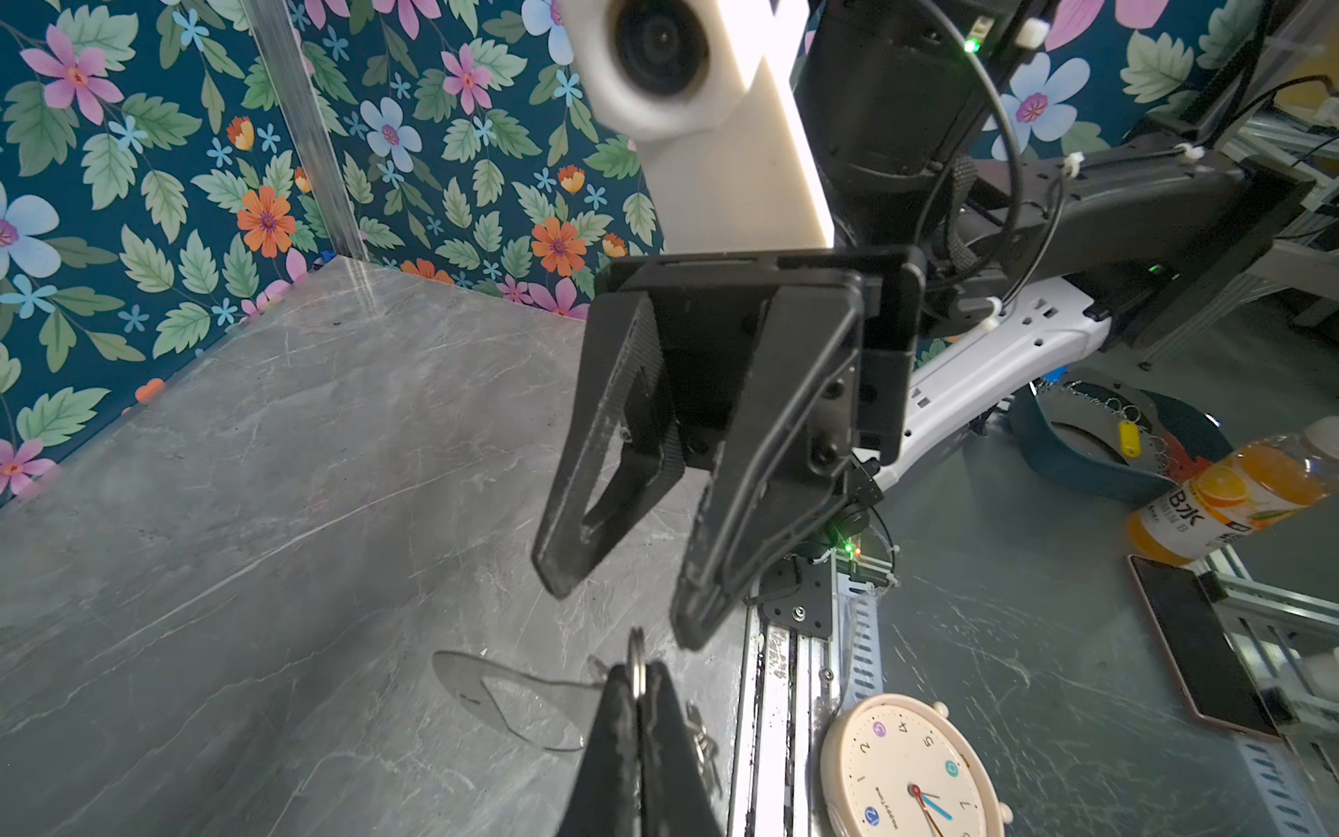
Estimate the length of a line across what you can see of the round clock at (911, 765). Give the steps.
Actual span ≈ 12.9 cm
Opposite edges: (821, 765), (981, 765)
Apparent span = 981 - 821 = 160 px
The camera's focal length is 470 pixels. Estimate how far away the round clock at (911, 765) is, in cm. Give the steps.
Depth = focal length * actual span / apparent span = 470 * 12.9 / 160 = 37.9 cm
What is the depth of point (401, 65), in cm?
59.4
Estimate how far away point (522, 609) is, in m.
0.444
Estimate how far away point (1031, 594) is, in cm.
51.2
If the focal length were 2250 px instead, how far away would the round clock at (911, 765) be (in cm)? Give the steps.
Depth = focal length * actual span / apparent span = 2250 * 12.9 / 160 = 181.4 cm
